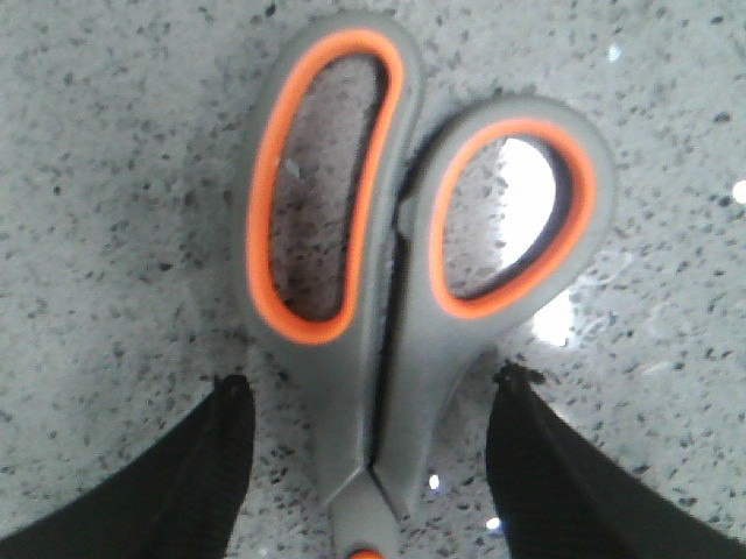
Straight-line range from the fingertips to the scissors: 0.5 in.
